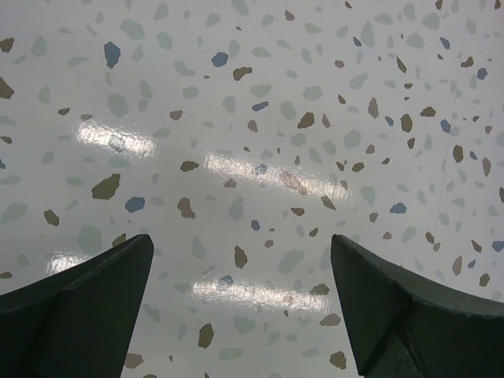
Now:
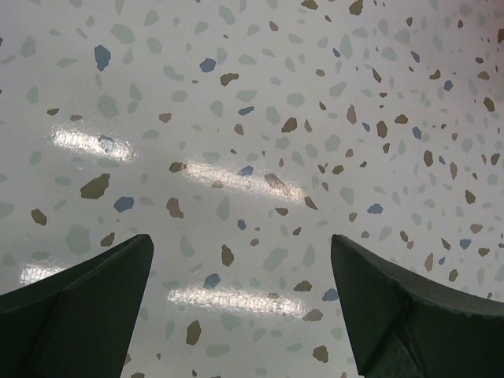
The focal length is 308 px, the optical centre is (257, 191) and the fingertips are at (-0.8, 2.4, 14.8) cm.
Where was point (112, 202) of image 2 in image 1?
[123, 203]
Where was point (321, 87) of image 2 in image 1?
[340, 79]
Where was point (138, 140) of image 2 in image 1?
[148, 139]
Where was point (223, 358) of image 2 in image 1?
[236, 362]
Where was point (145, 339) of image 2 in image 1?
[157, 340]
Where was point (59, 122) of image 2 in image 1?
[70, 122]
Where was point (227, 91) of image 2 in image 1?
[240, 86]
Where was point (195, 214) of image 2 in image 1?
[207, 214]
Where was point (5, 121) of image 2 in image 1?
[17, 122]
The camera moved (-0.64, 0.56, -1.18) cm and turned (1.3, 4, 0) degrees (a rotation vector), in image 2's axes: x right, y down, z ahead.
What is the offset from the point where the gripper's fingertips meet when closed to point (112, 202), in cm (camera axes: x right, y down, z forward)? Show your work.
In image 1: (123, 203)
Lens distortion: small
Corrected for the turn = (123, 203) rotated by (-1.3, -4, 0) degrees = (96, 211)
Disparity in x = 96 − 112 = -16 px
Pixels from centre = 96 − 257 = -161 px
Depth = (focal length × move right − pixels from centre × move ahead) ÷ disparity = (308 × (-0.64) − (-161) × (-1.18)) ÷ (-16) = (-197.12 − 189.98) ÷ (-16) = -387.1 ÷ (-16) = 24.2 cm
Right of the camera = (x − centre x) × depth ÷ focal length = (112 − 257) × 24.2 ÷ 308 = -11.4 cm
Down from the camera = (y − centre y) × depth ÷ focal length = (202 − 191) × 24.2 ÷ 308 = 0.9 cm
From the fingertips = (right, down, depth) − fingertips = (-11.4, 0.9, 24.2) − (-0.8, 2.4, 14.8) = (-10.6, -1.5, 9.4) cm
If I closed now, would that point be between the fingertips? no
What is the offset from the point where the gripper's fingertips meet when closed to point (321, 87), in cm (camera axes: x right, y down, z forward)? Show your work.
In image 1: (340, 79)
Lens distortion: small
Corrected for the turn = (340, 79) rotated by (-1.3, -4, 0) degrees = (317, 89)
Disparity in x = 317 − 321 = -4 px, too small to triangulate
Depth ≈ 31.6 cm
Right of the camera = (x − centre x) × depth ÷ focal length = (321 − 257) × 31.6 ÷ 308 = 6.6 cm
Down from the camera = (y − centre y) × depth ÷ focal length = (87 − 191) × 31.6 ÷ 308 = -10.7 cm
From the fingertips = (right, down, depth) − fingertips = (6.6, -10.7, 31.6) − (-0.8, 2.4, 14.8) = (7.4, -13.1, 16.8) cm
If I closed now, would that point be between the fingertips? no
